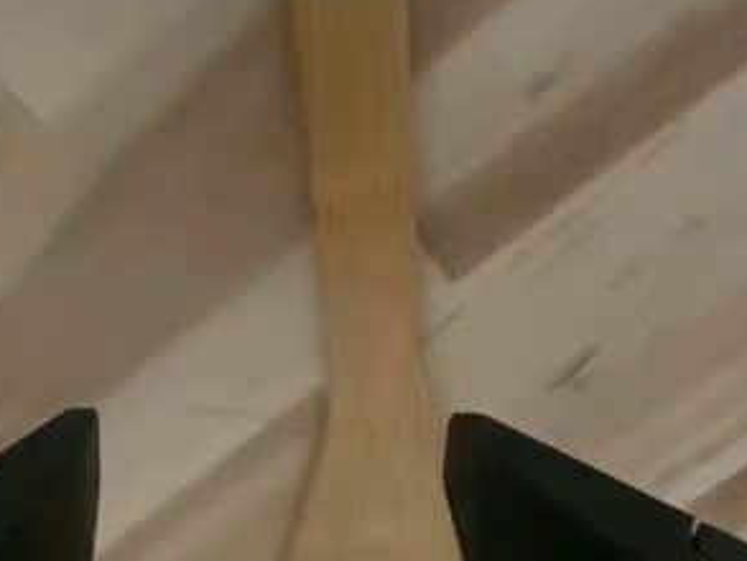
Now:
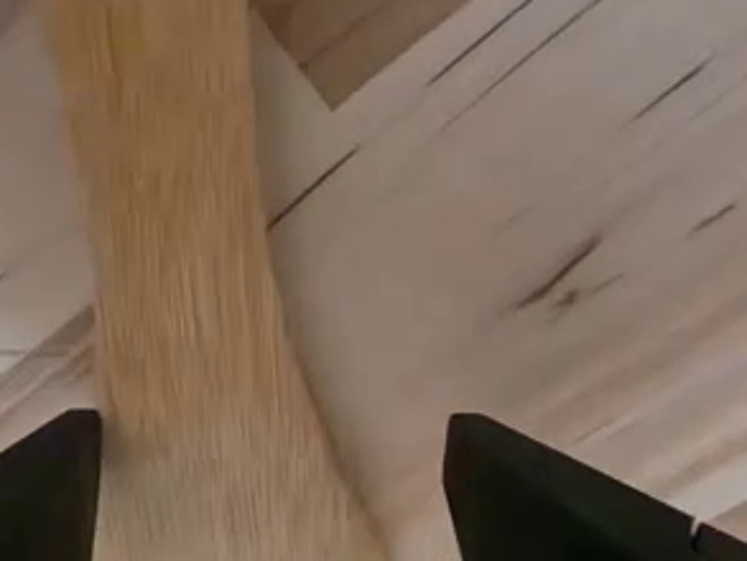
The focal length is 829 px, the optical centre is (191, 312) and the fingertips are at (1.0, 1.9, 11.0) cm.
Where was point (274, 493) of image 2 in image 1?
[423, 496]
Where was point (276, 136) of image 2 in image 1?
[423, 299]
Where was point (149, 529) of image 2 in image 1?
[349, 517]
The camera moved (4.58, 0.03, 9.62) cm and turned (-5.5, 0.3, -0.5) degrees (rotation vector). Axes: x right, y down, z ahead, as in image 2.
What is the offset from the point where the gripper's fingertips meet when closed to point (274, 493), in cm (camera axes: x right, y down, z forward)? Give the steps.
In image 1: (423, 496)
Lens distortion: small
Corrected for the turn = (423, 496) rotated by (5.5, -0.3, 0.5) degrees = (413, 416)
Parallax in x = 413 - 274 = 139 px
Pixels from centre = 413 - 191 = 222 px
Depth = (focal length * move right - pixels from centre * move ahead) / parallax = (829 * 4.58 - 222 * 9.62) / 139 = (3796.82 - 2135.64) / 139 = 1661.18 / 139 = 12.0 cm
Right of the camera = (x - centre x) * depth / focal length = (274 - 191) * 12.0 / 829 = 1.2 cm
Down from the camera = (y - centre y) * depth / focal length = (493 - 312) * 12.0 / 829 = 2.6 cm
Offset = (right, down, depth) - fingertips = (1.2, 2.6, 12.0) - (1.0, 1.9, 11.0) = (0.2, 0.7, 1.0) cm
Is that point where the fingertips would close? maybe
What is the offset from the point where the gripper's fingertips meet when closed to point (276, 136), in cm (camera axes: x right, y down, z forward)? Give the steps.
In image 1: (423, 299)
Lens distortion: small
Corrected for the turn = (423, 299) rotated by (5.5, -0.3, 0.5) degrees = (420, 221)
Parallax in x = 420 - 276 = 144 px
Pixels from centre = 420 - 191 = 229 px
Depth = (focal length * move right - pixels from centre * move ahead) / parallax = (829 * 4.58 - 229 * 9.62) / 144 = (3796.82 - 2202.98) / 144 = 1593.84 / 144 = 11.1 cm
Right of the camera = (x - centre x) * depth / focal length = (276 - 191) * 11.1 / 829 = 1.1 cm
Down from the camera = (y - centre y) * depth / focal length = (136 - 312) * 11.1 / 829 = -2.4 cm
Offset = (right, down, depth) - fingertips = (1.1, -2.4, 11.1) - (1.0, 1.9, 11.0) = (0.1, -4.3, 0.1) cm
Is that point where the fingertips would close? no
